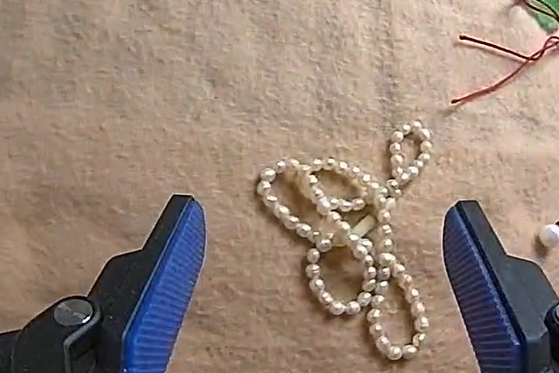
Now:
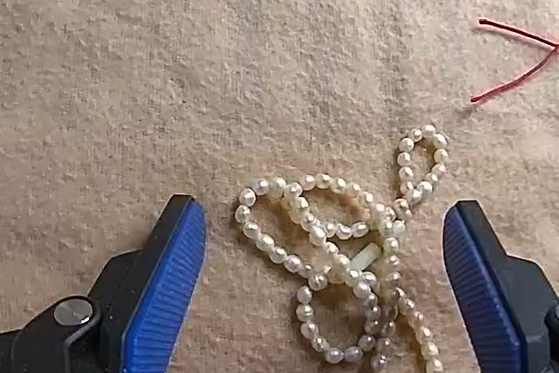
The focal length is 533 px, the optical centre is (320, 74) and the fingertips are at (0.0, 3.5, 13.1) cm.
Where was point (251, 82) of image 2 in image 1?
[270, 83]
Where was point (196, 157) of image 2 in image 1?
[225, 142]
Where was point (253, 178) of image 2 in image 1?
[272, 160]
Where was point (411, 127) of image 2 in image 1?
[401, 122]
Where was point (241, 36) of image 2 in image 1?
[262, 46]
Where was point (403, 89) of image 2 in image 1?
[394, 91]
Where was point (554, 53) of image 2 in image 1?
[526, 65]
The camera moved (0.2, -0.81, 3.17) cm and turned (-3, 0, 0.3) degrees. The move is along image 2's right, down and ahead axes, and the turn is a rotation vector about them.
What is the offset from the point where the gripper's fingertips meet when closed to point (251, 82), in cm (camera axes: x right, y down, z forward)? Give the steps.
Match in image 1: (270, 83)
Lens distortion: small
Corrected for the turn = (270, 83) rotated by (3, 0, -0.3) degrees = (270, 55)
Parallax in y = 55 - 82 = -27 px
Pixels from centre = 55 - 74 = -19 px
Depth = (focal length · move down - pixels from centre · move ahead) / parallax = (533 · (-0.81) - (-19) · 3.17) / (-27) = (-431.73 - (-60.23)) / (-27) = -371.5 / (-27) = 13.8 cm
Right of the camera = (x - centre x) · depth / focal length = (251 - 320) · 13.8 / 533 = -1.8 cm
Down from the camera = (y - centre y) · depth / focal length = (82 - 74) · 13.8 / 533 = 0.2 cm
Offset = (right, down, depth) - fingertips = (-1.8, 0.2, 13.8) - (0.0, 3.5, 13.1) = (-1.8, -3.3, 0.7) cm
Is that point where the fingertips would close? no
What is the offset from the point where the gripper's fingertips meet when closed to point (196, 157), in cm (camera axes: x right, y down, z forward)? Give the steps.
Match in image 1: (225, 142)
Lens distortion: small
Corrected for the turn = (225, 142) rotated by (3, 0, -0.3) degrees = (226, 114)
Parallax in y = 114 - 157 = -43 px
Pixels from centre = 114 - 74 = 40 px
Depth = (focal length · move down - pixels from centre · move ahead) / parallax = (533 · (-0.81) - 40 · 3.17) / (-43) = (-431.73 - 126.8) / (-43) = -558.53 / (-43) = 13.0 cm
Right of the camera = (x - centre x) · depth / focal length = (196 - 320) · 13.0 / 533 = -3.0 cm
Down from the camera = (y - centre y) · depth / focal length = (157 - 74) · 13.0 / 533 = 2.0 cm
Offset = (right, down, depth) - fingertips = (-3.0, 2.0, 13.0) - (0.0, 3.5, 13.1) = (-3.0, -1.5, -0.1) cm
Is that point where the fingertips would close? maybe
